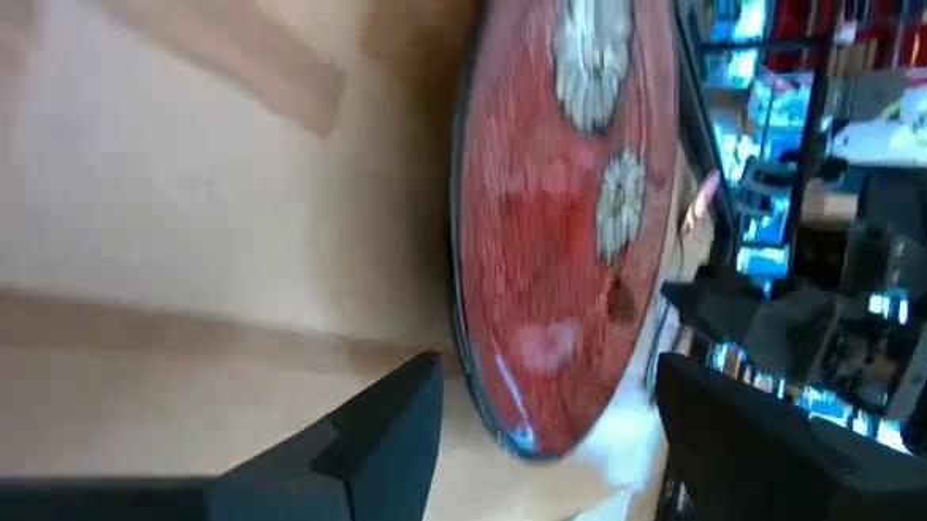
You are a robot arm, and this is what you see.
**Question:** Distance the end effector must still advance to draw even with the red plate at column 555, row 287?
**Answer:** around 106 millimetres

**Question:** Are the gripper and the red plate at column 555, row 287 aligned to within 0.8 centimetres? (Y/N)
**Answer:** N

